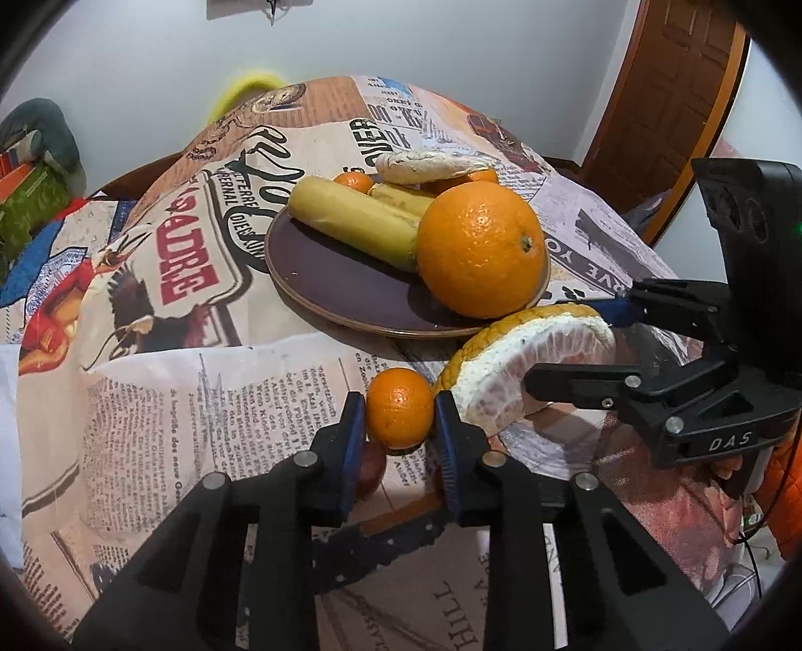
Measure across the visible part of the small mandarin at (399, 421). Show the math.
Real span ≈ 3.4 cm
Edge pixels: (398, 367), (401, 453)
Apparent span = √((401 - 398)² + (453 - 367)²) = 86 px
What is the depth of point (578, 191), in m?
0.330
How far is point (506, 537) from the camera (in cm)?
5.0
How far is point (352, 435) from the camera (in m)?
0.091
